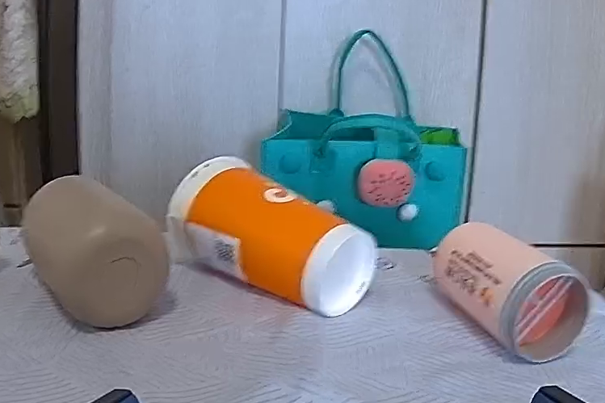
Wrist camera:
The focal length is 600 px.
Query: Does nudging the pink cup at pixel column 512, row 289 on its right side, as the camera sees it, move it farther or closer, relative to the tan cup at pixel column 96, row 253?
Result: closer
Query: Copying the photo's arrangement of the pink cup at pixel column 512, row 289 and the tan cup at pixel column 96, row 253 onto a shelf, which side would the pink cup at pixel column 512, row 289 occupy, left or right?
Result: right
